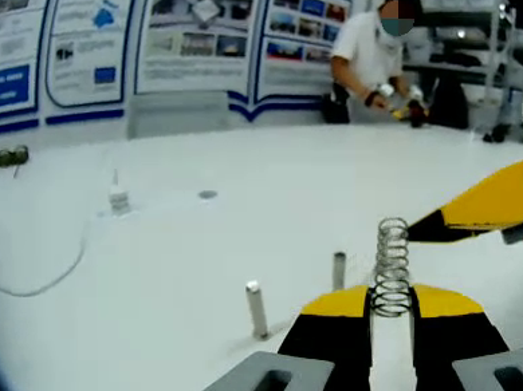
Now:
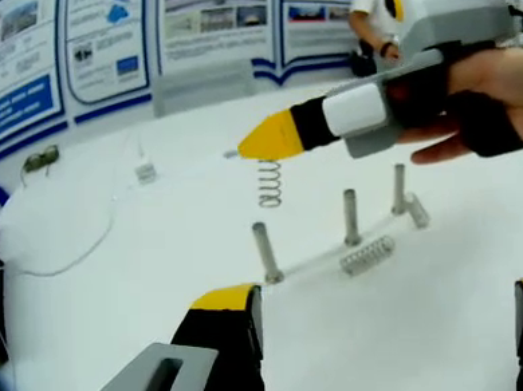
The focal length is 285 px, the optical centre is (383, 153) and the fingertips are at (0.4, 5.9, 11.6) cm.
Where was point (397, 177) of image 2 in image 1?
[380, 242]
